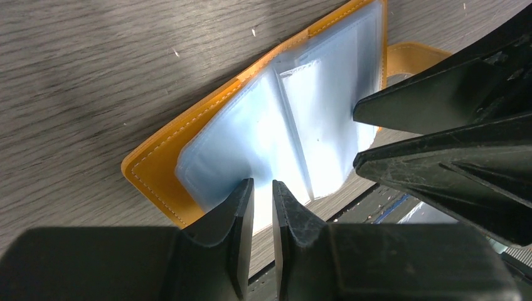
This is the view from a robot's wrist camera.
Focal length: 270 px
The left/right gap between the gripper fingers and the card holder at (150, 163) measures 0.04 meters left.
